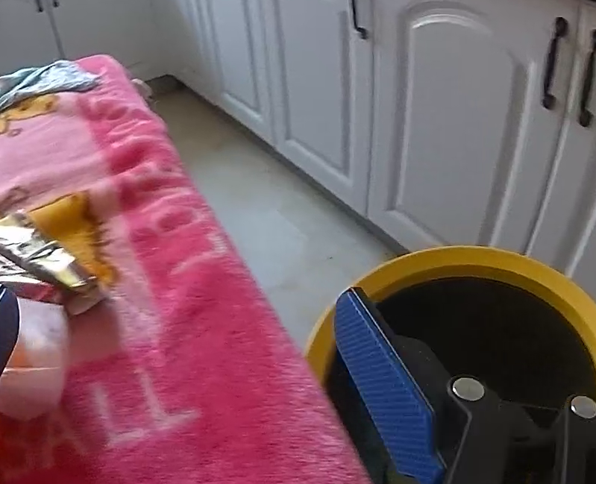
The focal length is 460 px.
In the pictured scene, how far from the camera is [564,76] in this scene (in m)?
0.511

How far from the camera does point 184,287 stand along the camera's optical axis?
1.026 feet

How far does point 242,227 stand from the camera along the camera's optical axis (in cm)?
123.6

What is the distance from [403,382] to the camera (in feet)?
0.287

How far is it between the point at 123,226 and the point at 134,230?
1.3 centimetres

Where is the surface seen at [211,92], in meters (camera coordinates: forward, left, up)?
(1.548, 0.299, 0.530)

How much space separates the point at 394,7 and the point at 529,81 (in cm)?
27.8

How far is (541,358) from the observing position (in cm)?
38.1

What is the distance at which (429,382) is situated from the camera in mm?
87

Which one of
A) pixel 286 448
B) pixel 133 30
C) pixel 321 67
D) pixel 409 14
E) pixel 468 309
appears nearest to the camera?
pixel 286 448

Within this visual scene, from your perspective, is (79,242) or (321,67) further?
(321,67)

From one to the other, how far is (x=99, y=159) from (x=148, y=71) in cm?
151.0

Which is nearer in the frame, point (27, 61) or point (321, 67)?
point (321, 67)

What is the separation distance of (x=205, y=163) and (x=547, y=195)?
1.107m

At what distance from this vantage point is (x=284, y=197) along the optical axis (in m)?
1.311

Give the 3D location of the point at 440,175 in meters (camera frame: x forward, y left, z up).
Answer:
(0.814, -0.267, 0.112)

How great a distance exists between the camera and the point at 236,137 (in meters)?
1.574

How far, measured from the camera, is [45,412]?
21.7 centimetres

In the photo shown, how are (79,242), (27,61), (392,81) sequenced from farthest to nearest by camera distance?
(27,61) → (392,81) → (79,242)

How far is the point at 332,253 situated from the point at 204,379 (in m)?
0.898

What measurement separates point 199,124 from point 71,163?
128.6cm

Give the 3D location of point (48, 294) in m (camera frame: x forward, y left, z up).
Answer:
(0.271, 0.163, -0.039)

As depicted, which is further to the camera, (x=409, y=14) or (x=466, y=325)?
(x=409, y=14)
